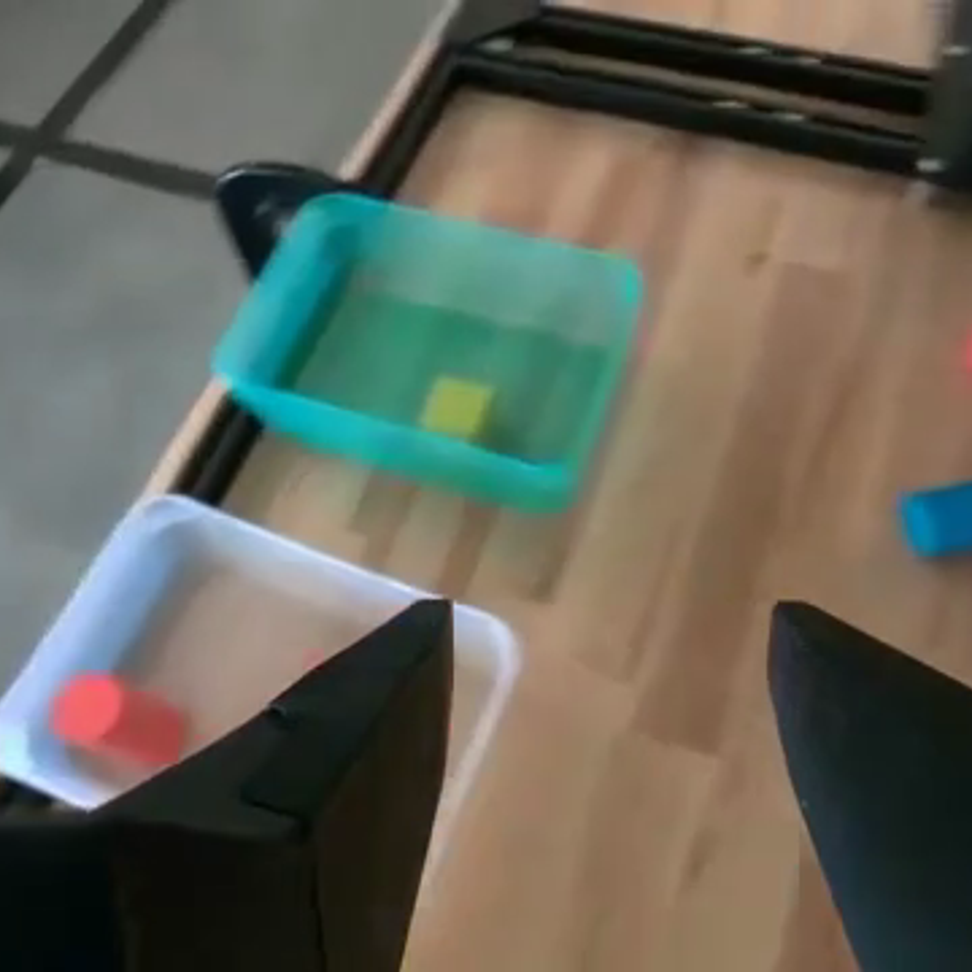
Ranked by vertical place in the image, with rank 1 nearest the top edge, which of the red block located at (117, 716) or the yellow-green block located at (460, 406) has the higher-numbered rank? the red block
If a plan requires the yellow-green block located at (460, 406) to be left of the gripper in the camera view, is that requirement met? yes
Scanning the image from right to left, would you reach the yellow-green block located at (460, 406) after or before the gripper? after
